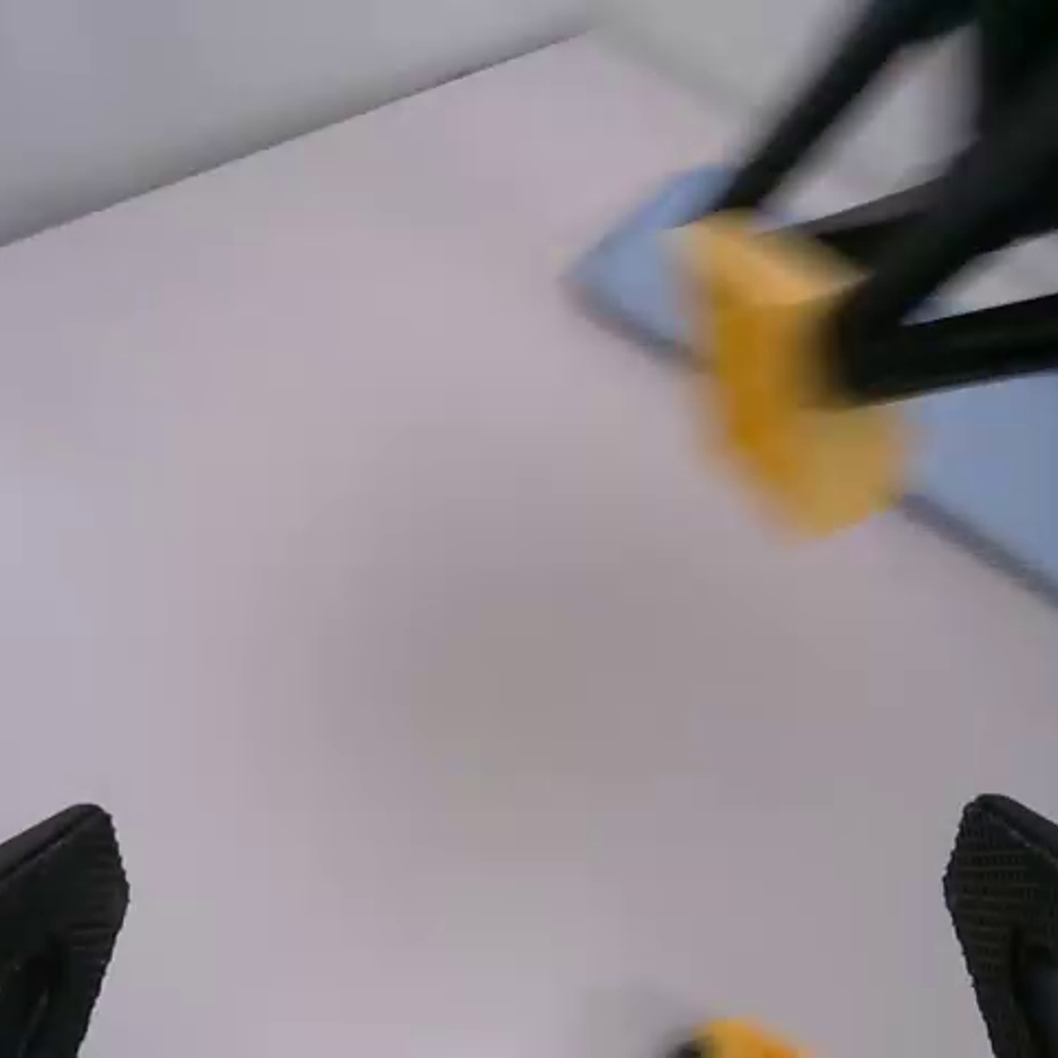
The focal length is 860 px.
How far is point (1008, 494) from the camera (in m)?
0.544
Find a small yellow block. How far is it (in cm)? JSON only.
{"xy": [827, 457], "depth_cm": 12.9}
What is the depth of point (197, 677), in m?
0.278
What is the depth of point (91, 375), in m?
0.346
